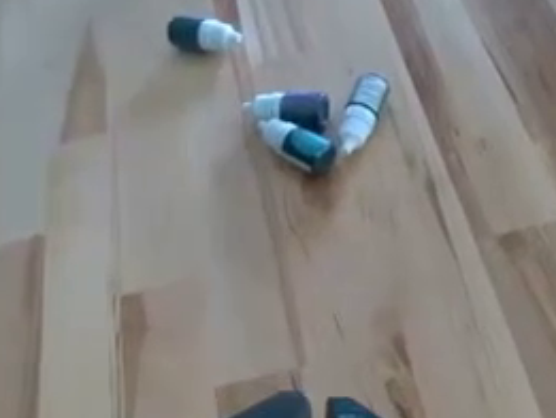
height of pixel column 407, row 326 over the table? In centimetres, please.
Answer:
0.0 cm
